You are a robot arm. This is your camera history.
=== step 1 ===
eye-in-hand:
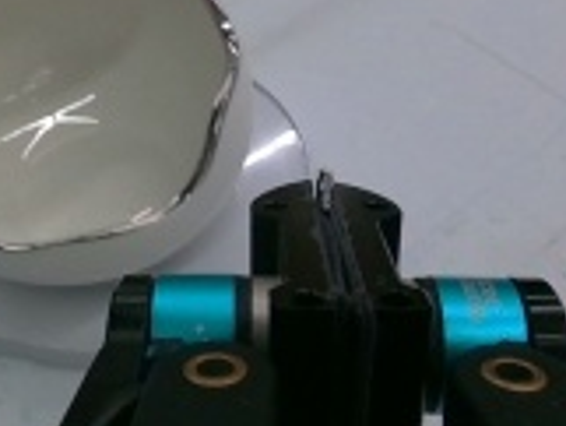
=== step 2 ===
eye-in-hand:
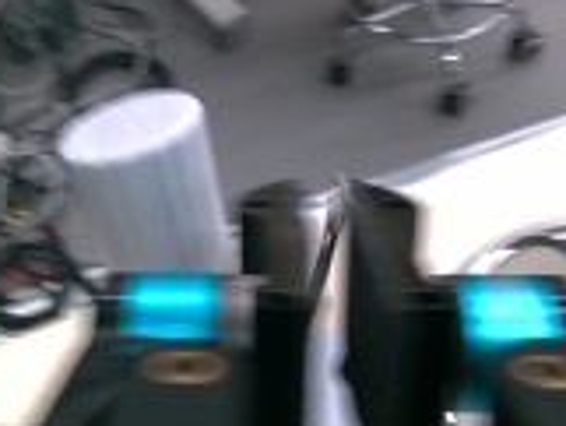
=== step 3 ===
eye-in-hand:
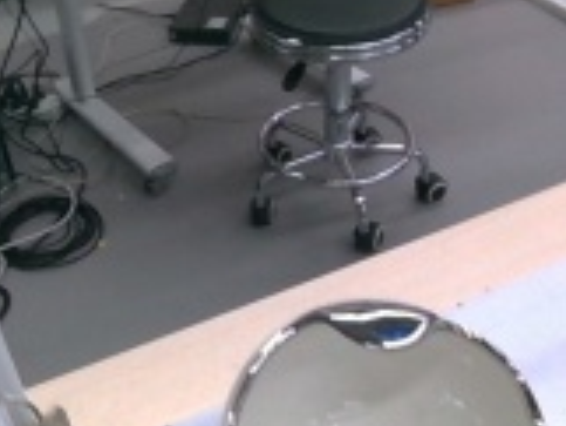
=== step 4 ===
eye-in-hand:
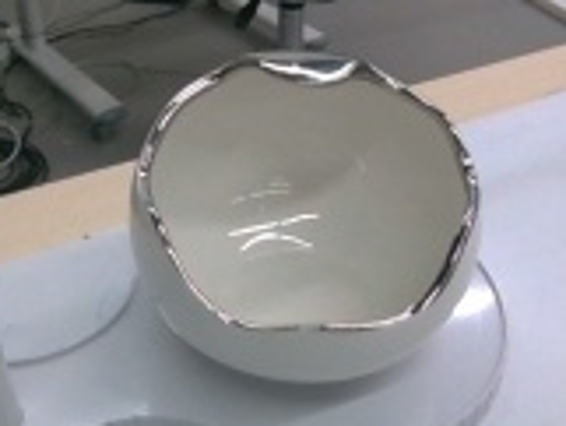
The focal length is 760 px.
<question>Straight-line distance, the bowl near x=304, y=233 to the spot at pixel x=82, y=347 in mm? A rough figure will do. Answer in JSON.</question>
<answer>{"answer_mm": 109}</answer>
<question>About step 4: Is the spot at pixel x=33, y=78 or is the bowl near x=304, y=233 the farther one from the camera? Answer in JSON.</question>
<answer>{"answer": "spot at pixel x=33, y=78"}</answer>
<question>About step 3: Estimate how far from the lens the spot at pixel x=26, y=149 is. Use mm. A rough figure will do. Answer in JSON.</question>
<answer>{"answer_mm": 1822}</answer>
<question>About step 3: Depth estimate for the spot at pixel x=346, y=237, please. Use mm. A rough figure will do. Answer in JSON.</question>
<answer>{"answer_mm": 1591}</answer>
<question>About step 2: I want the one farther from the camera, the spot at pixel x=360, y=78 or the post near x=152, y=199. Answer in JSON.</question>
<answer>{"answer": "spot at pixel x=360, y=78"}</answer>
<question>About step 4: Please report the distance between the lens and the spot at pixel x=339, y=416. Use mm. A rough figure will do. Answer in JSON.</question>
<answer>{"answer_mm": 296}</answer>
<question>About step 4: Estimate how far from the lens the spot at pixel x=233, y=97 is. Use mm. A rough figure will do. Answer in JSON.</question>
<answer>{"answer_mm": 308}</answer>
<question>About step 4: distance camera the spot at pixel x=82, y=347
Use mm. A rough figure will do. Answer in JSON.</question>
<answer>{"answer_mm": 316}</answer>
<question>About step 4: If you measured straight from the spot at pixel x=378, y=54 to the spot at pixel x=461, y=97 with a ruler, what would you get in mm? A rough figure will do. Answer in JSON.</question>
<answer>{"answer_mm": 1564}</answer>
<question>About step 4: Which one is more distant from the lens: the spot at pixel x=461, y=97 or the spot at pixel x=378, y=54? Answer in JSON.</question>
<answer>{"answer": "spot at pixel x=378, y=54"}</answer>
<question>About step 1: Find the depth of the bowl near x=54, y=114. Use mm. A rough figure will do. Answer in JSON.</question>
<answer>{"answer_mm": 318}</answer>
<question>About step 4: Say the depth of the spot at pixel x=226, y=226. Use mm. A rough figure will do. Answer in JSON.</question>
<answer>{"answer_mm": 331}</answer>
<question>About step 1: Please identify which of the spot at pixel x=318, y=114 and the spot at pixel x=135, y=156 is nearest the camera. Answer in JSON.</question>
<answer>{"answer": "spot at pixel x=135, y=156"}</answer>
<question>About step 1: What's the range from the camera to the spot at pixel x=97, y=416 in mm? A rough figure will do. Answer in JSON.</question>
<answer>{"answer_mm": 74}</answer>
